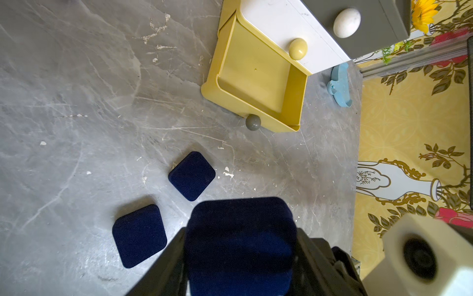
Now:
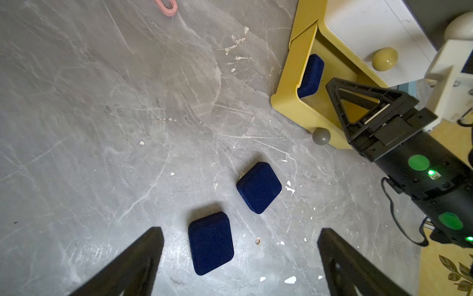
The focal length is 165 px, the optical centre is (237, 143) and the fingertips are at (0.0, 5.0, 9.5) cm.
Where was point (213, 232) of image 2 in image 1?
[140, 225]
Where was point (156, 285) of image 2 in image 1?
[80, 286]
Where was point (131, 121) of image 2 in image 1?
[25, 120]
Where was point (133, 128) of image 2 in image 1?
[29, 128]
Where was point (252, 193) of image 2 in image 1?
[184, 182]
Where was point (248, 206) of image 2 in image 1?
[183, 195]
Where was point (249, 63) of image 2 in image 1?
[174, 53]
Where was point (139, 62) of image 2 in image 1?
[27, 52]
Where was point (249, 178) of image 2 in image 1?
[181, 168]
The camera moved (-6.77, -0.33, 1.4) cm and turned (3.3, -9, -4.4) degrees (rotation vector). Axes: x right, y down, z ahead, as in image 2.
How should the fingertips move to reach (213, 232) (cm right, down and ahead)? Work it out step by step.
In image 1: (140, 225)
Lens distortion: small
Without the rotation = (140, 225) rotated by (-3.3, 9, 4.4) degrees = (164, 224)
Parallax in x = 164 - 213 = -49 px
Pixels from centre = 164 - 237 = -73 px
Depth = (focal length * move right - pixels from centre * move ahead) / parallax = (165 * (-6.77) - (-73) * 1.4) / (-49) = (-1117.05 - (-102.2)) / (-49) = -1014.85 / (-49) = 20.7 cm
Right of the camera ≈ -3.1 cm
Down from the camera ≈ 10.4 cm
From the fingertips = (right, down, depth) - fingertips = (-3.1, 10.4, 20.7) - (0.0, 5.0, 9.5) = (-3.1, 5.4, 11.2) cm
Between the fingers? no
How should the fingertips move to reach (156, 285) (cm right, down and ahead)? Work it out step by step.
In image 1: (80, 286)
Lens distortion: small
Without the rotation = (80, 286) rotated by (-3.3, 9, 4.4) degrees = (108, 273)
Parallax in x = 108 - 156 = -48 px
Pixels from centre = 108 - 237 = -129 px
Depth = (focal length * move right - pixels from centre * move ahead) / parallax = (165 * (-6.77) - (-129) * 1.4) / (-48) = (-1117.05 - (-180.6)) / (-48) = -936.45 / (-48) = 19.5 cm
Right of the camera ≈ -9.7 cm
Down from the camera ≈ 15.7 cm
From the fingertips = (right, down, depth) - fingertips = (-9.7, 15.7, 19.5) - (0.0, 5.0, 9.5) = (-9.7, 10.7, 10.0) cm
Between the fingers? no
